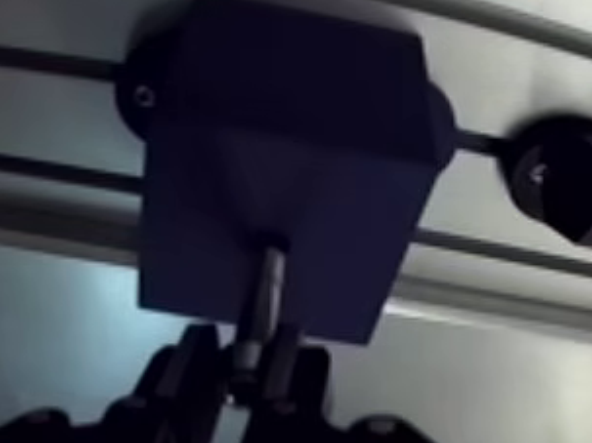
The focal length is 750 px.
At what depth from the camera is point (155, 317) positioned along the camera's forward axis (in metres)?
0.324

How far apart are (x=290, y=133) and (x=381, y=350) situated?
0.561ft

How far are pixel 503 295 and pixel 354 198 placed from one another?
148 mm

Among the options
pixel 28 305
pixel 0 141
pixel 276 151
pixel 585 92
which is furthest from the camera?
pixel 28 305

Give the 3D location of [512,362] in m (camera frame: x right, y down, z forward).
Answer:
(0.100, 0.065, 0.332)

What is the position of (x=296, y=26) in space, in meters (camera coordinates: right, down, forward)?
(-0.001, -0.060, 0.226)

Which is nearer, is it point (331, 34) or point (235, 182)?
point (235, 182)

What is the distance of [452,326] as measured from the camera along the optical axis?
0.316 m

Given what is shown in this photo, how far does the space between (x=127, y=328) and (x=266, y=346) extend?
17.6 centimetres

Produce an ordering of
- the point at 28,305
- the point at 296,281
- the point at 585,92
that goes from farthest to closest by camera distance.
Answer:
1. the point at 28,305
2. the point at 585,92
3. the point at 296,281

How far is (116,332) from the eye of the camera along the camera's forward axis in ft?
1.090

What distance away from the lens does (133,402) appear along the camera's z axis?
0.136 m

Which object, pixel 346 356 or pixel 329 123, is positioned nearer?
pixel 329 123

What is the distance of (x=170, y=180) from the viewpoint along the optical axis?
0.637ft

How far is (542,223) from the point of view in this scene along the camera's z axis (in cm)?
27.3

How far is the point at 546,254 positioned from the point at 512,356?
5.5cm

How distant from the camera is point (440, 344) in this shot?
1.071 ft

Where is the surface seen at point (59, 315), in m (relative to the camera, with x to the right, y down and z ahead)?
(-0.107, 0.041, 0.325)

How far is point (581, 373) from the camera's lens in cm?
33.5

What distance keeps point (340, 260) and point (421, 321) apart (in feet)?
0.383

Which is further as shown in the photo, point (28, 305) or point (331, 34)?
point (28, 305)

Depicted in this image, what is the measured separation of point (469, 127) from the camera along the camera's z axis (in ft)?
0.855

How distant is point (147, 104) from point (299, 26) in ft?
0.194
